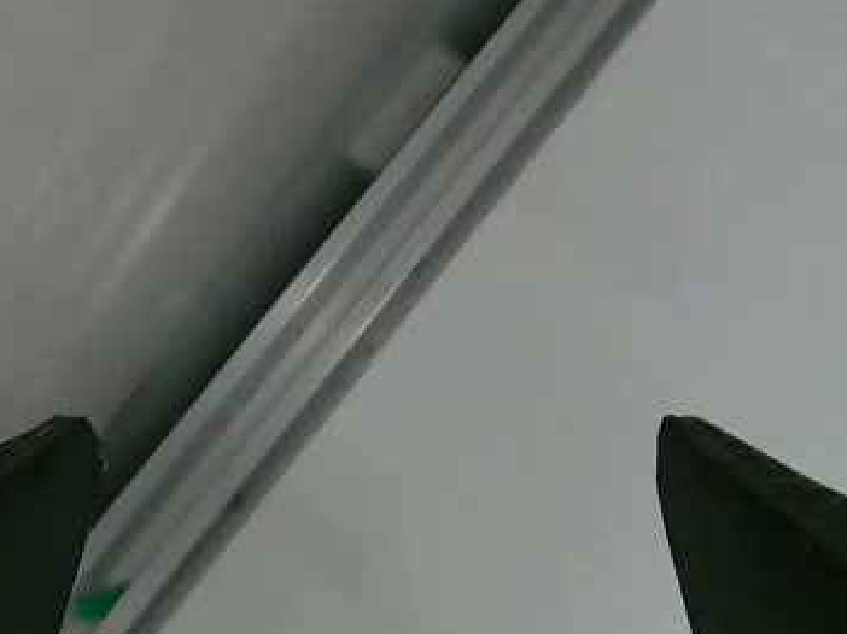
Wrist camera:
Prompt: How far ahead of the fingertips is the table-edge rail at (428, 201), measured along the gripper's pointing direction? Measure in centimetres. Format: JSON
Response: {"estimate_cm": 21.2}

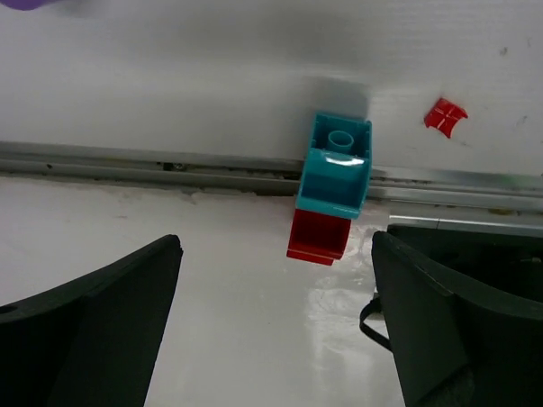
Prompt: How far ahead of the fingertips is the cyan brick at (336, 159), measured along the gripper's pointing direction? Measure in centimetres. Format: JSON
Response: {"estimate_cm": 4.5}

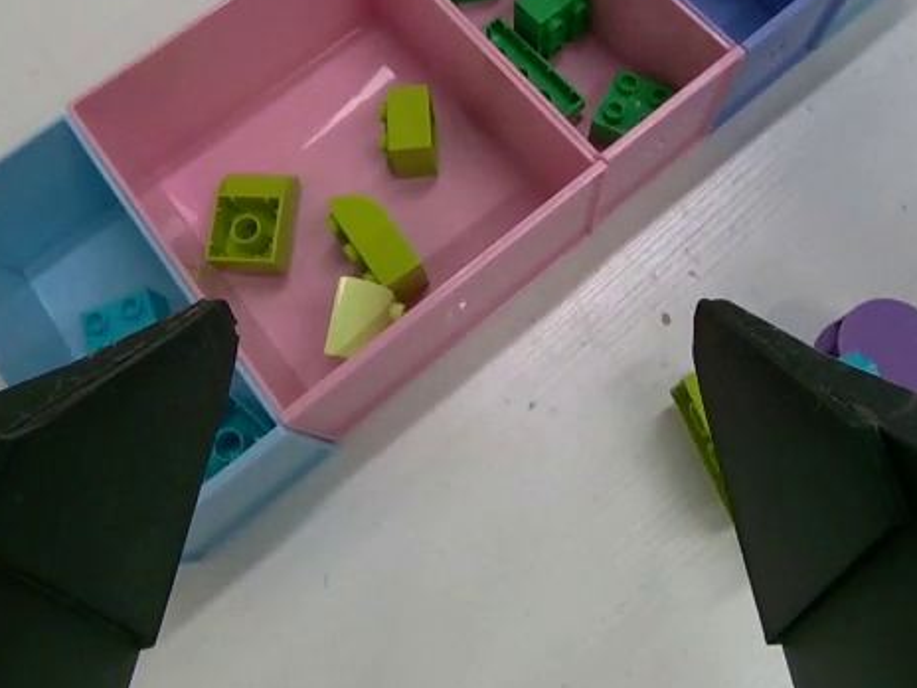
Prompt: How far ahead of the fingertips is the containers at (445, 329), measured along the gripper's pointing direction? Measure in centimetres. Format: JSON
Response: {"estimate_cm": 8.4}

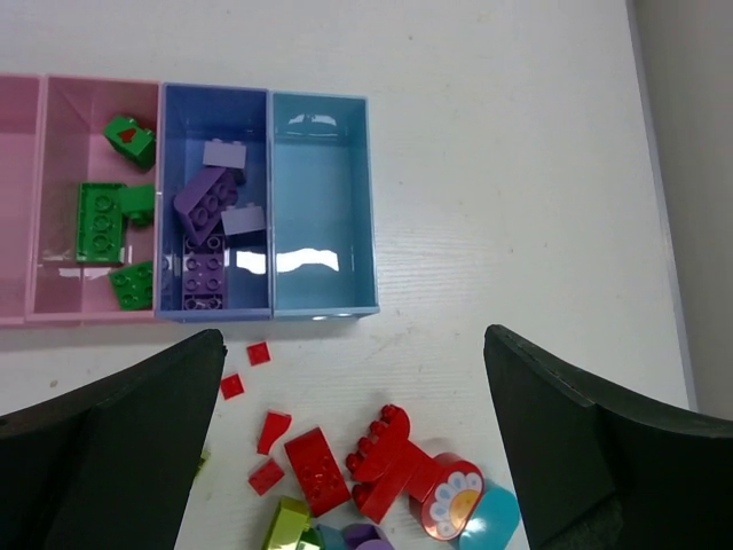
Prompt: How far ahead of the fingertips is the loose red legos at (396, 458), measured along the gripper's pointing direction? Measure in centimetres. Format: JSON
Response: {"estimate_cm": 3.6}

